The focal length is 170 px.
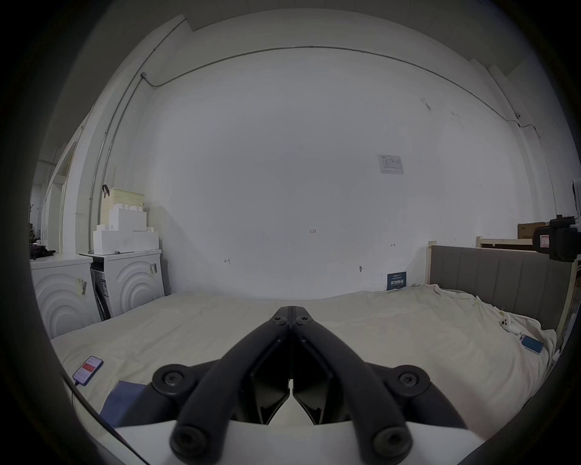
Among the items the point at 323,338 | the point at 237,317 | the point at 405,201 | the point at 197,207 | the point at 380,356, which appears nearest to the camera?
the point at 323,338

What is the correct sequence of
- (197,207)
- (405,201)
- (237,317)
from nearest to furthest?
1. (237,317)
2. (405,201)
3. (197,207)

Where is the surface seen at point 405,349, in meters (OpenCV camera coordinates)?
(0.408, 0.416, 0.428)

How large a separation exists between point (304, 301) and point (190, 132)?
1781mm

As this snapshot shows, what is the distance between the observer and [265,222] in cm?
121.2

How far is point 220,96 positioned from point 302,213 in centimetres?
145.9

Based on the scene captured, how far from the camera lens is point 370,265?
1.153 metres

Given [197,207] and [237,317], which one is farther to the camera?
[197,207]

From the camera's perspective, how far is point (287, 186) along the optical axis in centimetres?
120.5

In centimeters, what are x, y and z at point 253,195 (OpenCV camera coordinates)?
(-27.6, -27.6, 122.2)

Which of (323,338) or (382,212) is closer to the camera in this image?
(323,338)

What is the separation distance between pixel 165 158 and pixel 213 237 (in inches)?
39.51

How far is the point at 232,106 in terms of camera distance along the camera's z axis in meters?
1.251

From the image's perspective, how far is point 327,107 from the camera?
119.1 cm

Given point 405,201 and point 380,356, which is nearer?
point 380,356

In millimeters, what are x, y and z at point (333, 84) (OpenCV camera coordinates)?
(406, -1399, 1189)

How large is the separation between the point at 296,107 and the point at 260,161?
58.8cm

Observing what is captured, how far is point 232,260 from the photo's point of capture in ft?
4.011

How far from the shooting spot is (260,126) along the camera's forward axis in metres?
1.227

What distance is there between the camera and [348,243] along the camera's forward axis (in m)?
1.169

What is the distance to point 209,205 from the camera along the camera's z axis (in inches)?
49.08

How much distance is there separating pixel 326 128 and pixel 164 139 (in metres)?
1.630

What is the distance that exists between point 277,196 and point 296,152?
1.233 ft
